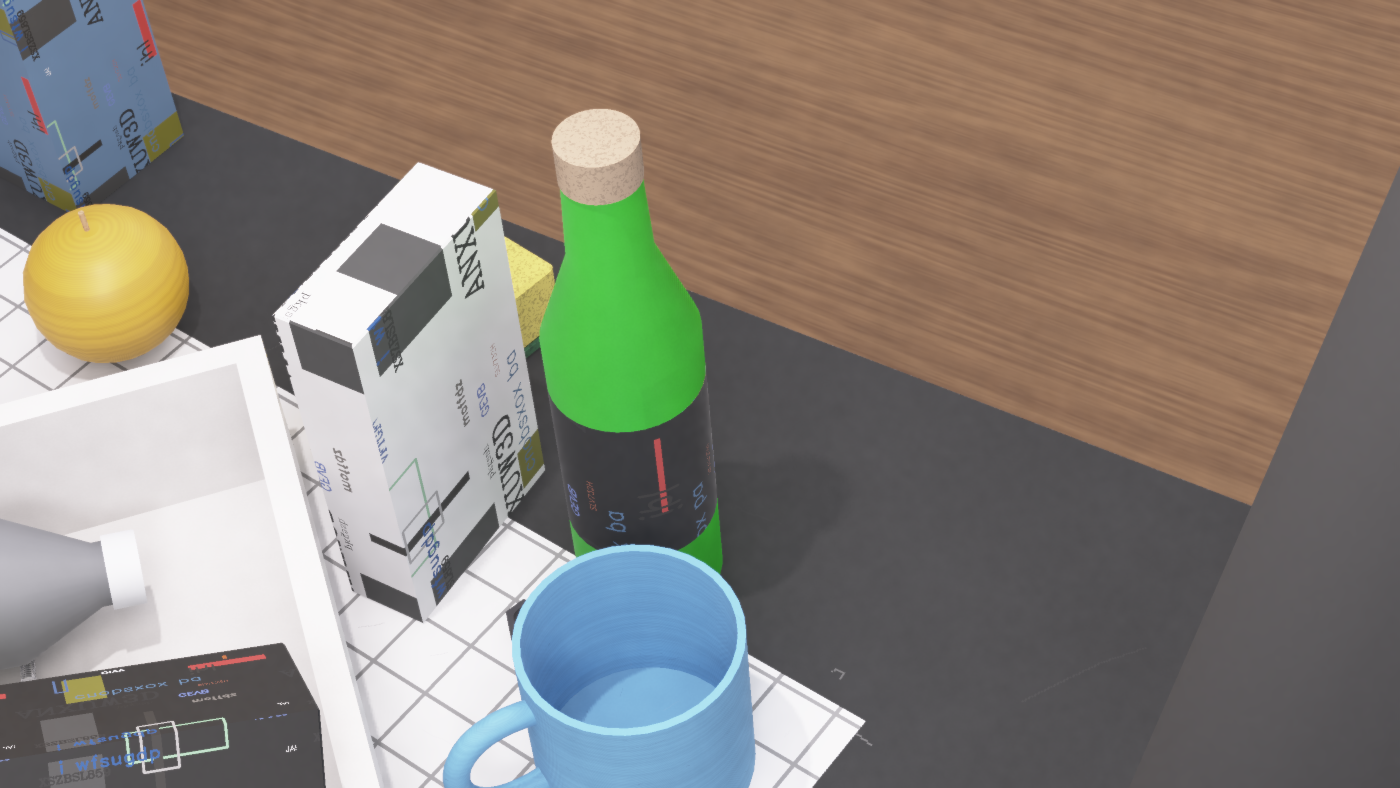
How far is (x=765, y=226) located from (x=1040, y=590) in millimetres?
1155

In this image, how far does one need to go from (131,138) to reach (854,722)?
48.1 centimetres

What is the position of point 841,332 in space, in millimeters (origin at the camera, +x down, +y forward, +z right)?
(-53, 1932, 123)

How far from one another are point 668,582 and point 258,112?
4.765 ft

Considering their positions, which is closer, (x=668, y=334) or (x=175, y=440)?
(x=668, y=334)

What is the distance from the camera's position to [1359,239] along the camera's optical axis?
196.9 centimetres

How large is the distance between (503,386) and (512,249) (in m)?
0.11

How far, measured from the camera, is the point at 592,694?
2.865ft

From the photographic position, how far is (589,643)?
2.819 feet

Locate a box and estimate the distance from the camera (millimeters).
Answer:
[415,388], 835 millimeters

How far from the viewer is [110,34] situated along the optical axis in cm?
105.3

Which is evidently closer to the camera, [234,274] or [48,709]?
[48,709]

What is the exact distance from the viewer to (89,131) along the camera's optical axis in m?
1.07

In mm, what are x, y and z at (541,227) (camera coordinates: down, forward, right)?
(-153, 2046, -145)

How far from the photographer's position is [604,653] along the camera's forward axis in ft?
2.85

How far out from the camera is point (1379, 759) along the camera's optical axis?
41.6 cm

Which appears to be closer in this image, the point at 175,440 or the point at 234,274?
the point at 175,440

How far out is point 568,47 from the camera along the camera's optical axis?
2.22 metres
